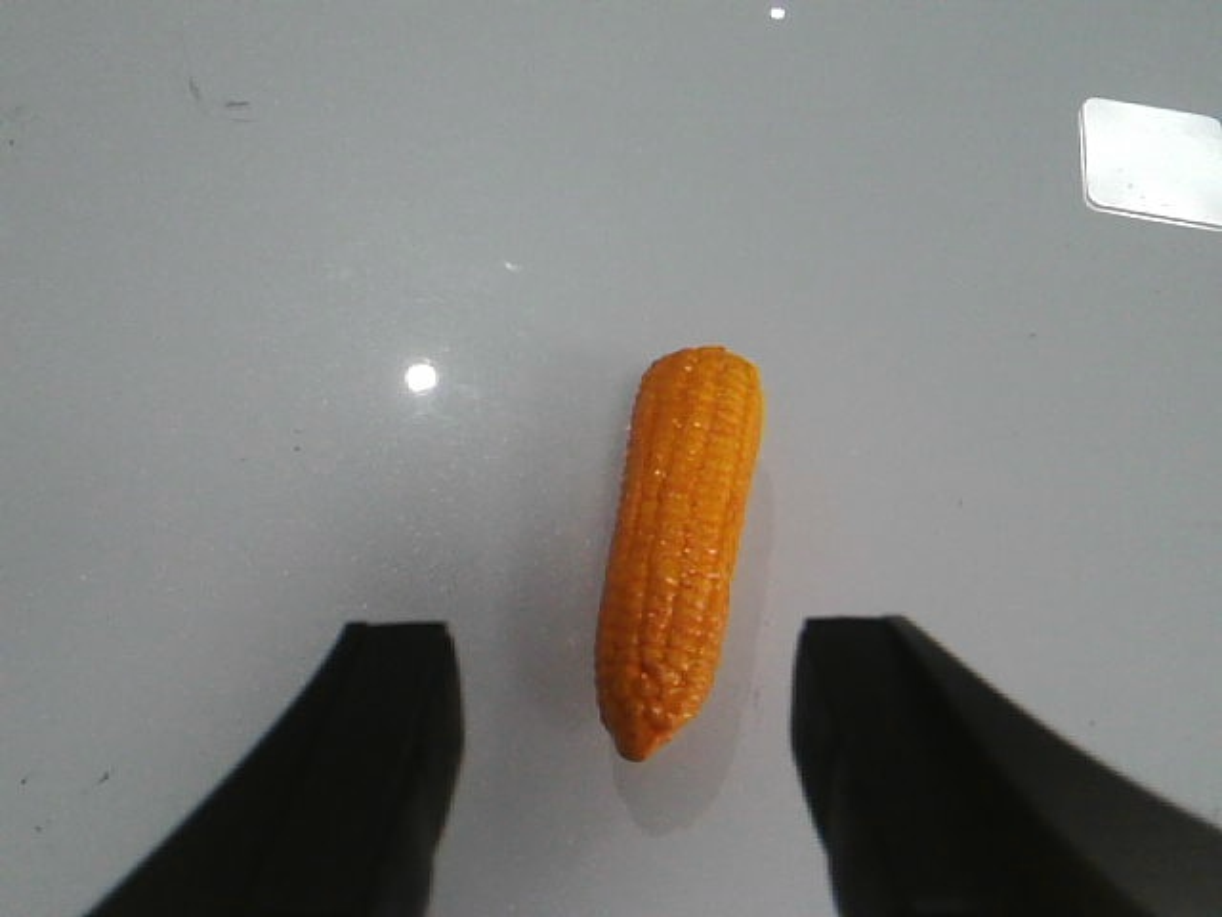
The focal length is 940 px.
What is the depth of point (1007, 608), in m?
0.325
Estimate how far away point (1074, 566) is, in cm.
33.4
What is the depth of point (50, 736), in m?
0.291
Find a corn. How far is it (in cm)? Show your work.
Position in the image: (697, 415)
Opposite edges: (639, 759), (710, 346)
Span in pixels = √((710 − 639)² + (759 − 346)²) = 419 px
Physical span ≈ 13.4 cm
Depth = focal length × physical span / span in pixels = 940 × 13.4 / 419 = 30.1 cm
